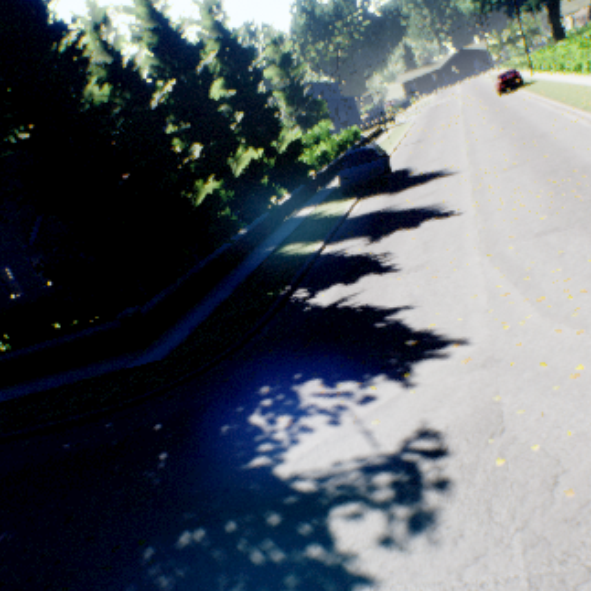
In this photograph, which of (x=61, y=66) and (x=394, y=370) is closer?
(x=394, y=370)

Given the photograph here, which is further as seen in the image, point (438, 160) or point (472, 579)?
point (438, 160)

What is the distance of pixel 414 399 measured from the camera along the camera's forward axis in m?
7.01

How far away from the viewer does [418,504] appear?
5.25 metres

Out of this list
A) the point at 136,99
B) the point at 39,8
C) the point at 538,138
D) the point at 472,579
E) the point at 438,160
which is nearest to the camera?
the point at 472,579

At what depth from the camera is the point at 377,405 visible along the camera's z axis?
7.20m

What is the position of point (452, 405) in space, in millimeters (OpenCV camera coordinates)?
(1773, 1236, 6582)

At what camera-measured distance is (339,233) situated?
61.3ft

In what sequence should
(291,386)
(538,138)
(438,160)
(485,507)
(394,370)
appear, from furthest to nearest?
(438,160)
(538,138)
(291,386)
(394,370)
(485,507)

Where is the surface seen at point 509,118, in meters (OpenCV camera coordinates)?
(11.30, -9.36, 31.11)

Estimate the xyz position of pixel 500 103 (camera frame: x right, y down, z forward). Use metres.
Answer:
(14.48, -13.56, 41.65)

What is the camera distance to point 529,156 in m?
18.9

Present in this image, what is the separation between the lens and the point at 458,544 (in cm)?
463

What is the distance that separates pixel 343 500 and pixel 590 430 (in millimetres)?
2376

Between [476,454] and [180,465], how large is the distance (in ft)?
12.7

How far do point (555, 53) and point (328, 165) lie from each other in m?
22.3

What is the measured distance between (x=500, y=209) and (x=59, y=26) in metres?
12.1

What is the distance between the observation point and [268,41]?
70.6 m

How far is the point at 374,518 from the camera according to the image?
527 cm

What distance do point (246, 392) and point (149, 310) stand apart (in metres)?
6.08

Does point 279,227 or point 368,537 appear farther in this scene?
point 279,227

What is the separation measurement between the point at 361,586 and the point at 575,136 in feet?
61.3

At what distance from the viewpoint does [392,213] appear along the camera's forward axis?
18.5 m
